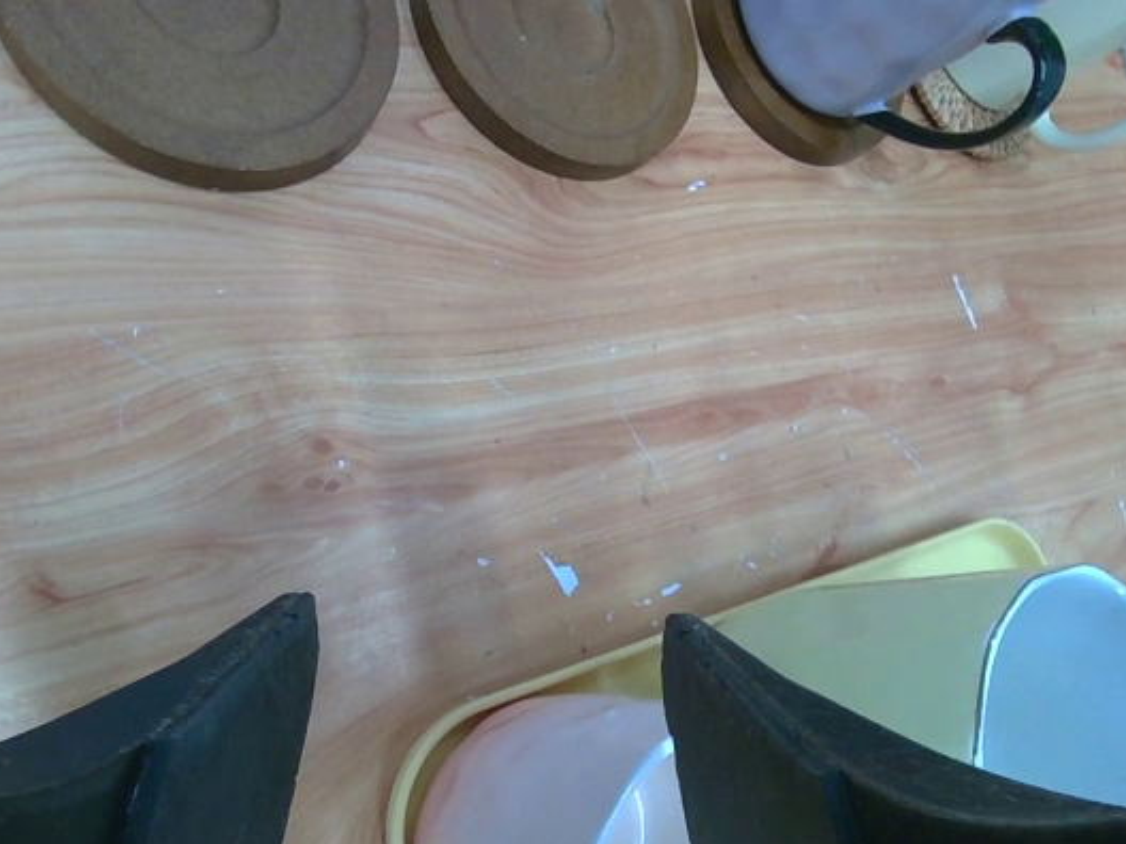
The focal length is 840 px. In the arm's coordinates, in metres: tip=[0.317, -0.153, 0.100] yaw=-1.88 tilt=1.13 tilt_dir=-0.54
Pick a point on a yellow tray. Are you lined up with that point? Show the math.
Yellow tray: at (992, 544)
Where the gripper would land if lowered vertically: (347, 645)
Offset right in the image ≈ 0.278 m
Offset up in the image ≈ 0.054 m
Image right, in the arm's axes = (cos(yaw), sin(yaw)) = (cos(-1.88), sin(-1.88)) = (-0.304, -0.953)
Image up, in the arm's axes = (-sin(yaw), cos(yaw)) = (0.953, -0.304)
Move = offset right × image right + offset up × image up = 0.278 × (-0.304, -0.953) + 0.054 × (0.953, -0.304) = (-0.033, -0.281) m
New position = tip + move = (0.317, -0.153) + (-0.033, -0.281) = (0.284, -0.434) m
Distance to move = √((-0.033)² + (-0.281)²) = 0.283 m
Lined up (within 0.02 m)? 0.283 ≥ 0.02, so no
